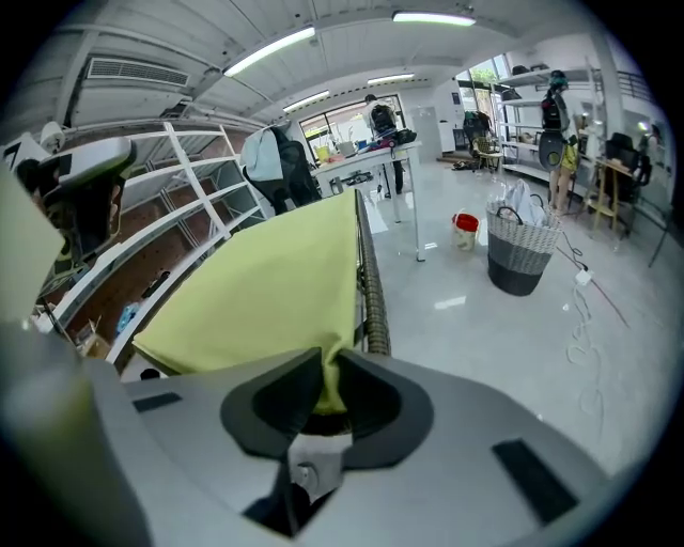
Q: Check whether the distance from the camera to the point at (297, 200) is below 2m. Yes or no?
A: yes
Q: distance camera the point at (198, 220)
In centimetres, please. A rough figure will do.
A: Its depth is about 185cm.
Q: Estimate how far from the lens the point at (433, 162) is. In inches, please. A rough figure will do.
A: 150in, roughly.
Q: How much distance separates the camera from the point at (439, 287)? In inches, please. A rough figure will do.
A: It's 34in away.
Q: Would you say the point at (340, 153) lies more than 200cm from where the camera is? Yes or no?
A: no
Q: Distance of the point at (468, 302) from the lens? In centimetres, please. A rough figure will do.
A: Approximately 72cm.
